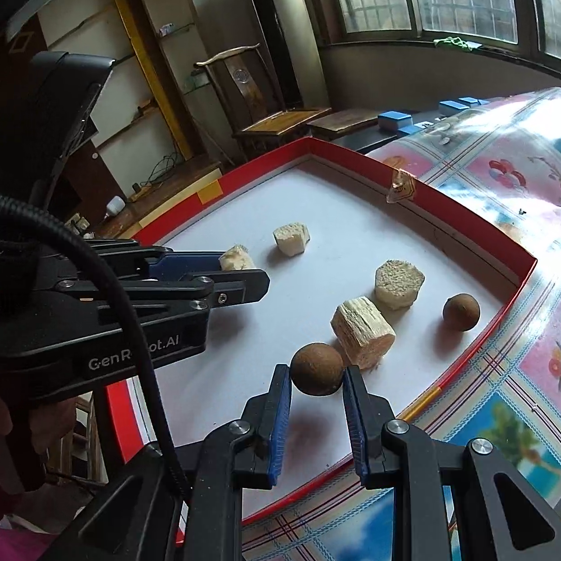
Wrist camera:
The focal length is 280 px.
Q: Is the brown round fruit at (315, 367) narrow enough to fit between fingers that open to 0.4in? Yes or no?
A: no
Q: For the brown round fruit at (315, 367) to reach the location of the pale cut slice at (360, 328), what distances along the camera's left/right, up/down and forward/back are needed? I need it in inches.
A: 0.8in to the right, 0.6in up, 0.6in forward
